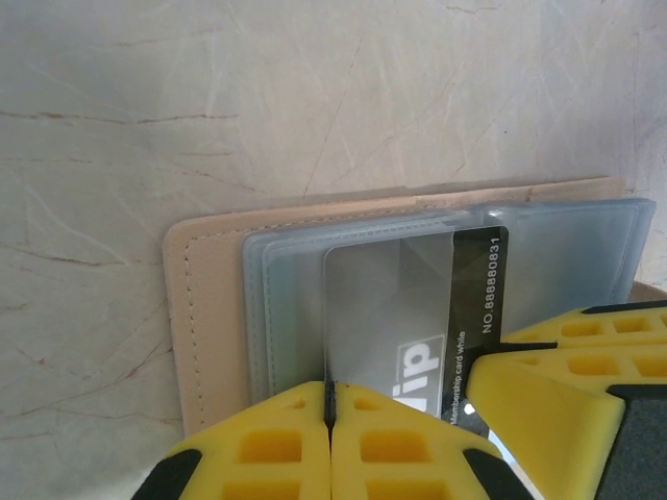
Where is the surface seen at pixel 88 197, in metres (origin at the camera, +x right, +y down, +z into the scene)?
(-0.039, -0.009, 0.066)

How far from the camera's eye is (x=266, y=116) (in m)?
0.08

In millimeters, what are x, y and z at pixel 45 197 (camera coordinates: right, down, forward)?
(-44, -8, 64)

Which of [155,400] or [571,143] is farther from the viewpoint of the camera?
[571,143]

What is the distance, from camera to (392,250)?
9.6cm

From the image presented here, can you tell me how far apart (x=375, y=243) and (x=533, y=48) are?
0.07 metres

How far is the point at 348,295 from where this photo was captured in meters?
0.09

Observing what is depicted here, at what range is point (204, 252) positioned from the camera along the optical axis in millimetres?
78

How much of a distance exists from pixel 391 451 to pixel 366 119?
66 millimetres

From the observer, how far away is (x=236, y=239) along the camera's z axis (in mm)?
80

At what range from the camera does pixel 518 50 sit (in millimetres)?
107

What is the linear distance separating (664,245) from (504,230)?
138 mm

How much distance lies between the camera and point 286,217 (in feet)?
0.28

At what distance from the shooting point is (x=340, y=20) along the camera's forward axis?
80mm

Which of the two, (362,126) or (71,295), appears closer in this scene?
(71,295)

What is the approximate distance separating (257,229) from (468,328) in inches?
2.58

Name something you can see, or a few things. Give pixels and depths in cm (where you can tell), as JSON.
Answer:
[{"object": "clear sleeve", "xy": [386, 302]}, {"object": "dark card", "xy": [479, 292], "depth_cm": 11.0}]

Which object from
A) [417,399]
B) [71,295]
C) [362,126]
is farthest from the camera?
[417,399]
